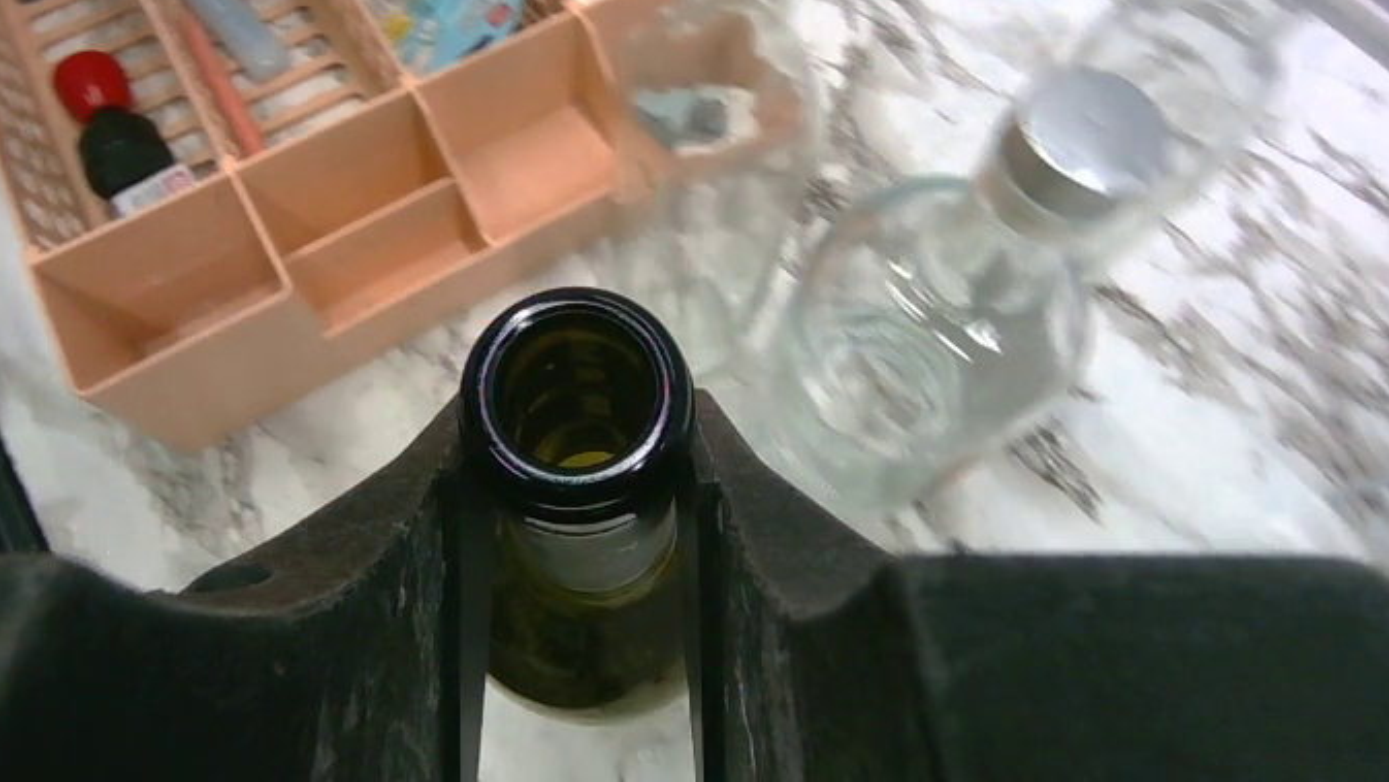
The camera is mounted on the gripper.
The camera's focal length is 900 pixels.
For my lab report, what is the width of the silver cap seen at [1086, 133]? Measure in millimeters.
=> 32 mm
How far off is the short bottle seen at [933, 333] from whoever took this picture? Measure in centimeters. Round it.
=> 26 cm
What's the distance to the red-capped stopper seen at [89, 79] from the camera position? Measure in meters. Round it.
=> 0.43 m
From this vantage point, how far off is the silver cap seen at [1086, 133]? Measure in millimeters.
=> 194 mm
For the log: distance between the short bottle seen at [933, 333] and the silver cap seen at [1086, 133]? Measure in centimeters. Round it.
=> 8 cm
